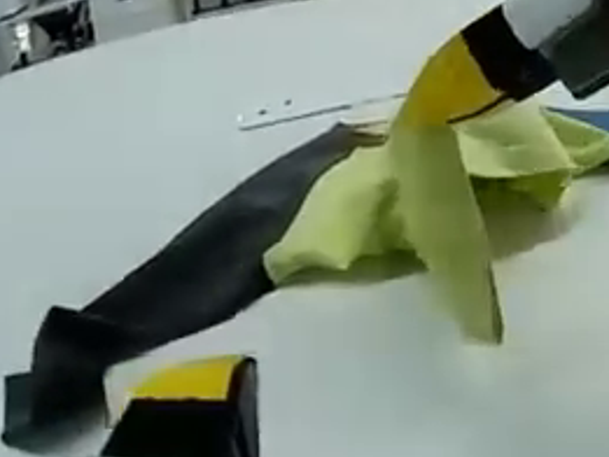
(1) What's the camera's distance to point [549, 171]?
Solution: ~313mm
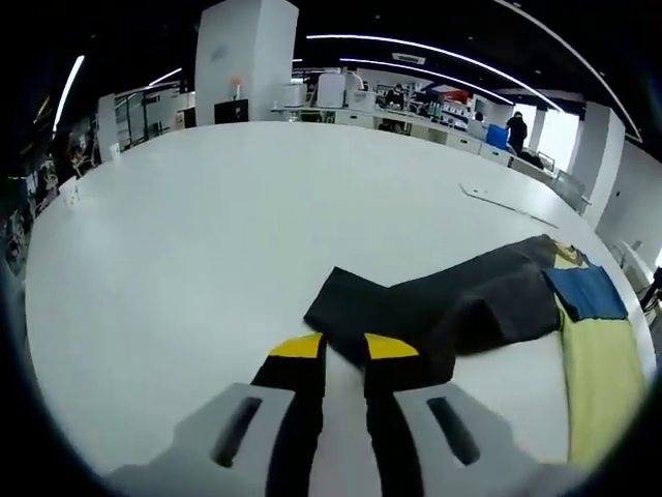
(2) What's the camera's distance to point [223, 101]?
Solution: ~1865mm
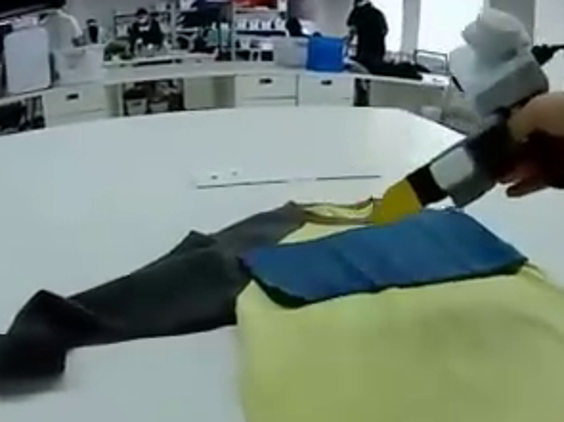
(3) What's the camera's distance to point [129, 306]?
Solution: ~306mm
